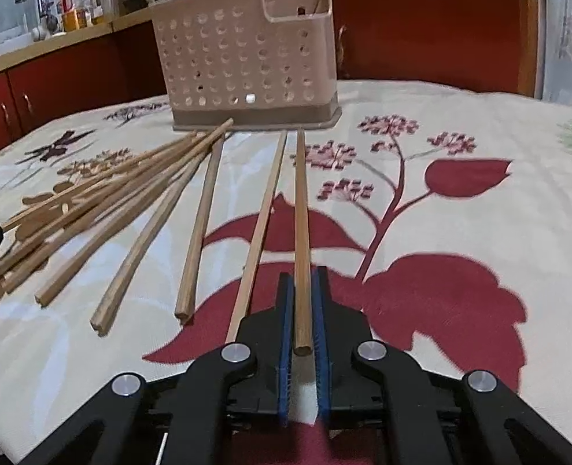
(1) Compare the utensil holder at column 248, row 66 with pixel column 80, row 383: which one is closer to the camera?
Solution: Pixel column 80, row 383
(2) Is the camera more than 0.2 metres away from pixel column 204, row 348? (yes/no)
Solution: No
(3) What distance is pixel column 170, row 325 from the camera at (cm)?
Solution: Approximately 14.9 centimetres
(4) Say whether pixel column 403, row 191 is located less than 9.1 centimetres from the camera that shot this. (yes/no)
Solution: No
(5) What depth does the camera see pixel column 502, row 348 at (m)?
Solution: Approximately 0.114 metres
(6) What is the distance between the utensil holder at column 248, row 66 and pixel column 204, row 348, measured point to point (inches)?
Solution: Approximately 10.2 inches
